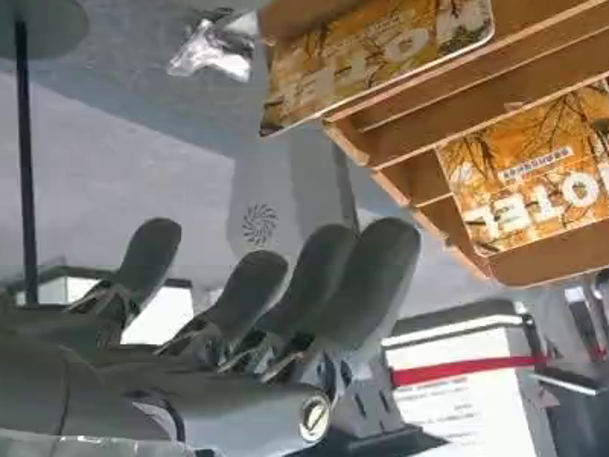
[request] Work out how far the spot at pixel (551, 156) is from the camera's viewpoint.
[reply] Approx. 20 centimetres.
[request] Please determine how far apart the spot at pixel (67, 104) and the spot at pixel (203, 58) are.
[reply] Approx. 44 centimetres.
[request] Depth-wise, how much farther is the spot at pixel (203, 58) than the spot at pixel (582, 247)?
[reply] Approx. 133 centimetres.
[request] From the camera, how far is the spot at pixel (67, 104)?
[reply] Approx. 175 centimetres.
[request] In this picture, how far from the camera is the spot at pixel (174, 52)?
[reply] Approx. 162 centimetres.
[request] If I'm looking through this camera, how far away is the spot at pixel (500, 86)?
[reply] Approx. 19 centimetres.
